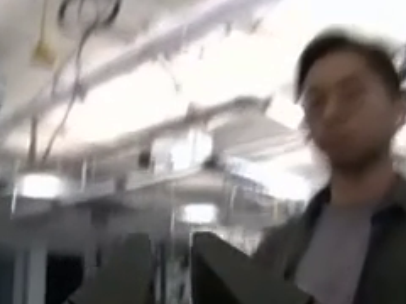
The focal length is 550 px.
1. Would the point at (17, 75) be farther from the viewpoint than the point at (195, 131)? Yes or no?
no
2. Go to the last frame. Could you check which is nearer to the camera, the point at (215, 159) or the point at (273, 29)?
the point at (273, 29)
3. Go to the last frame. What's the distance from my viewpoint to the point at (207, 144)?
about 4.94 m
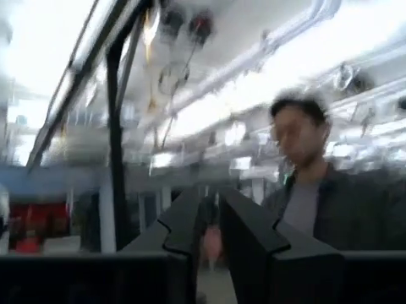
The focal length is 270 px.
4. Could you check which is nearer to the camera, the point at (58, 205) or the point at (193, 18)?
the point at (193, 18)
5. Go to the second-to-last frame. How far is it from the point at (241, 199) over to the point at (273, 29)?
about 2.05 m
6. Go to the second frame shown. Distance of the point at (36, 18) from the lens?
about 2.49 m
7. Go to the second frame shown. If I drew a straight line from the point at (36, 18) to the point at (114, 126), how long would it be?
about 2.26 m
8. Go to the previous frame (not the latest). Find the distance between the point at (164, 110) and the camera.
about 4.54 m
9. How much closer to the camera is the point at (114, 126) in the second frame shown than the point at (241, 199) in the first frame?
4.42 m
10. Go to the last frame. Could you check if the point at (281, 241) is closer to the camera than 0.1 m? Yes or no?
yes
